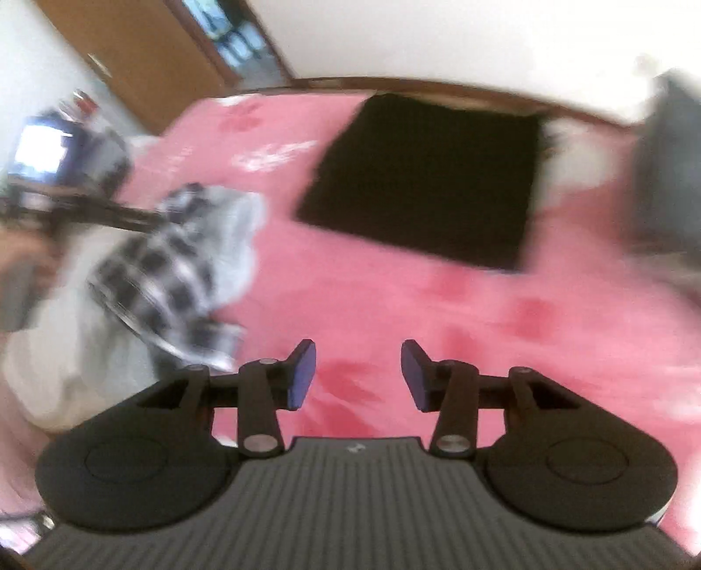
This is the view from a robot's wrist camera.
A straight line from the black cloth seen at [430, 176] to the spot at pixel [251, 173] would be 31.0 cm long.
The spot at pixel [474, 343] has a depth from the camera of 29.2 cm.
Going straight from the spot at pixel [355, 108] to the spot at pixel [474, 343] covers 41.3 cm.
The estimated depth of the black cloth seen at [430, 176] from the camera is 34.9 cm.
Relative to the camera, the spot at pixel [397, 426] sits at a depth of 28.3 cm.
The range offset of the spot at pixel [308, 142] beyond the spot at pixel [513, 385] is 41.1 cm.
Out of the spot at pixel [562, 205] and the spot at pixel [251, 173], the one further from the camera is the spot at pixel [251, 173].
